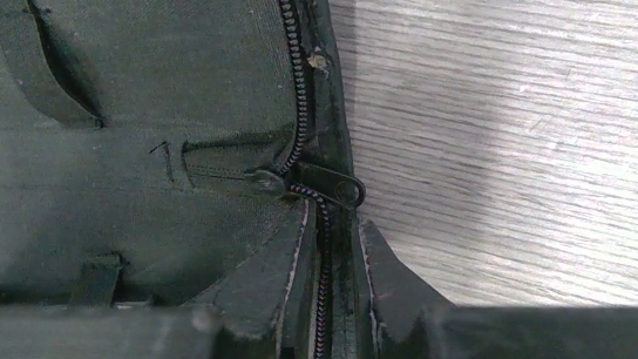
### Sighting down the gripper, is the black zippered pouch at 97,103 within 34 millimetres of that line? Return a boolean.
False

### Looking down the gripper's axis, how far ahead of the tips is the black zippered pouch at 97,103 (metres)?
0.03

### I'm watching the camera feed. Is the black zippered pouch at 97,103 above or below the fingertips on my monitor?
Above

